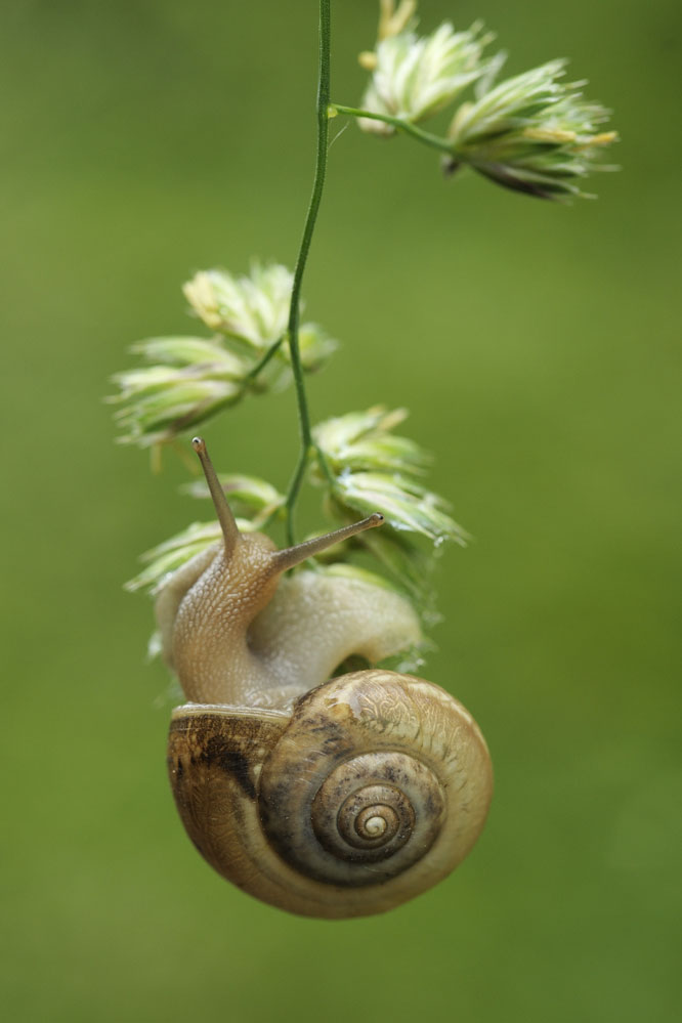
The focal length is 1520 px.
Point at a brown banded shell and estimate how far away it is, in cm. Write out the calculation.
Location: (335, 793)
Opposite edges: (175, 799), (492, 783)
Span in pixels = √((492 - 175)² + (799 - 783)²) = 317 px
True span ≈ 1.6 cm
Distance = focal length × true span / span in pixels = 1520 × 1.6 / 317 = 7.7 cm
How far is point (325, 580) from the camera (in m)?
0.08
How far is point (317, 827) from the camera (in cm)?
7.7
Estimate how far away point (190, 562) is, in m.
0.08
